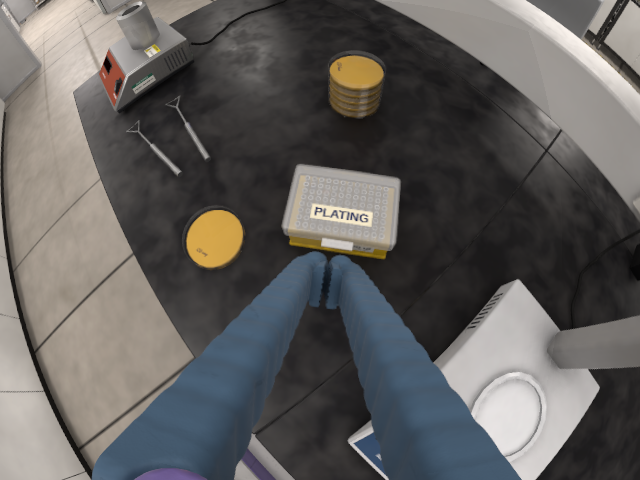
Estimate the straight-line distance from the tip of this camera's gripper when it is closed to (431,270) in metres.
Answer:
0.168

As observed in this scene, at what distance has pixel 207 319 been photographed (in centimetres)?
37.6

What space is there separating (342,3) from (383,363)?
2.710ft

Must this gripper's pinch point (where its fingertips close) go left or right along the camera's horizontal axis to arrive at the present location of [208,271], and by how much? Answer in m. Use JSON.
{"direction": "left", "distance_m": 0.157}

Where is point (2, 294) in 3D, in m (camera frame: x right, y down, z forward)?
(-1.768, 0.303, 1.044)

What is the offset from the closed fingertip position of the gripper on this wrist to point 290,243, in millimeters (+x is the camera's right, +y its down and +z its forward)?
(-44, -34, 102)

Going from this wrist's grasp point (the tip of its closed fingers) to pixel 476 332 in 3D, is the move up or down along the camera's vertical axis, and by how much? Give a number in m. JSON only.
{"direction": "down", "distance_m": 0.065}

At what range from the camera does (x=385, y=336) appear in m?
0.135

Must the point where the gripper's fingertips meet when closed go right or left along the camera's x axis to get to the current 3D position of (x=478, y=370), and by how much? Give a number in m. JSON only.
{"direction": "right", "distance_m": 0.169}

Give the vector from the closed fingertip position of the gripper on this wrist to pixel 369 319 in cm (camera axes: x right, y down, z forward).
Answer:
(2.0, 0.4, -14.3)

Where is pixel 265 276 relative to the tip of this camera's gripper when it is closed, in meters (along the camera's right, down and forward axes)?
(-0.076, 0.009, 0.093)

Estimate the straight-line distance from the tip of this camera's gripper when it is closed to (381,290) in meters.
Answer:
0.113

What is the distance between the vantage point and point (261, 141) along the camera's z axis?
0.468m

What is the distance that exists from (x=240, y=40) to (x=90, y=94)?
0.400 meters

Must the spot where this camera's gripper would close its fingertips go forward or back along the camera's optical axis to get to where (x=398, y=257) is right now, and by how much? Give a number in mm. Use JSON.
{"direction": "forward", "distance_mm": 97}

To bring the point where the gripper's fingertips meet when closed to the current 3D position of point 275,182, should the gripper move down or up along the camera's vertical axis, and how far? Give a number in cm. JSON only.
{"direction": "up", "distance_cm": 12.2}

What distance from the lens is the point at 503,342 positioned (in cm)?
29.7

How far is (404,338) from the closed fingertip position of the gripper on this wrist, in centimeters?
16.9

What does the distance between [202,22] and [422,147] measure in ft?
2.119

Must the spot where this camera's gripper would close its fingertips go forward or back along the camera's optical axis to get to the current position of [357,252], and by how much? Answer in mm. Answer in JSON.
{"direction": "forward", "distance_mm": 95}
